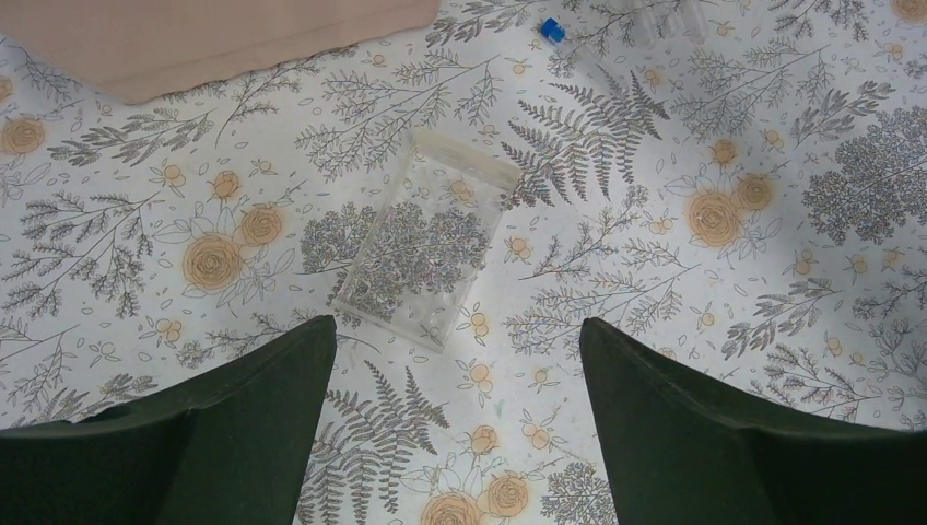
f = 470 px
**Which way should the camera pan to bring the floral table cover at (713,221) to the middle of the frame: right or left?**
right

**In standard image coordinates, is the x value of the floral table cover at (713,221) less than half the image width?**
no

